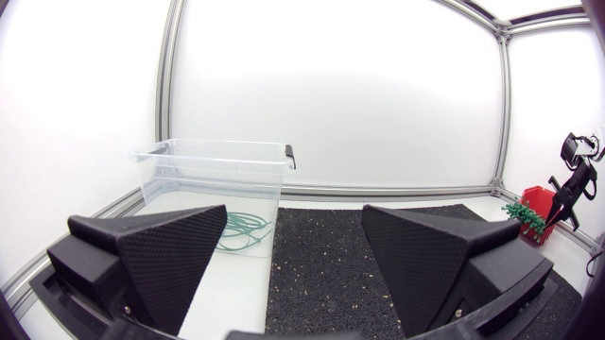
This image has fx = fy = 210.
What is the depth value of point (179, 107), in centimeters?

~58.7 centimeters

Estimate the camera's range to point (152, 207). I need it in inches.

~12.4 inches

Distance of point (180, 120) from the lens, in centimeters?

~59.5 centimeters

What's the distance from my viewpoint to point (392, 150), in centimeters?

~63.4 centimeters

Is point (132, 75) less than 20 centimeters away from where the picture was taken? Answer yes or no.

no

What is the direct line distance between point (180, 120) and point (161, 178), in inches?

~14.4 inches

